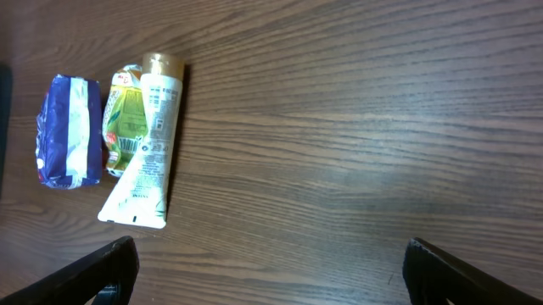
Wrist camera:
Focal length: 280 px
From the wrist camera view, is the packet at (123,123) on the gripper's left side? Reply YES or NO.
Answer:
YES.
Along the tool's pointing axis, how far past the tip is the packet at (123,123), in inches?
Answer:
9.8 inches.
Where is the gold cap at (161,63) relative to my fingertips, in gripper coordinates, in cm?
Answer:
Left 12.4 centimeters, up 3.2 centimeters, forward 25.1 centimeters.
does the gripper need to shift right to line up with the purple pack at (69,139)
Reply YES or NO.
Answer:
NO.
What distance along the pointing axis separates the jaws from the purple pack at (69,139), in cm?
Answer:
22.3 centimeters.
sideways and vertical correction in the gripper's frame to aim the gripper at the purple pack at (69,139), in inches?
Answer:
Left 9.3 inches, down 1.9 inches.
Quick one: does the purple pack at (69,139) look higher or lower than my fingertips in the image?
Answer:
Higher.
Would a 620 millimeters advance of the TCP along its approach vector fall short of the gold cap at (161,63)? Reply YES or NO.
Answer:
NO.
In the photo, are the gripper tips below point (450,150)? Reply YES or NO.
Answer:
YES.
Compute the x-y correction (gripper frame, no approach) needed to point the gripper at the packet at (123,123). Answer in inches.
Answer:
Left 7.2 inches, down 1.5 inches.
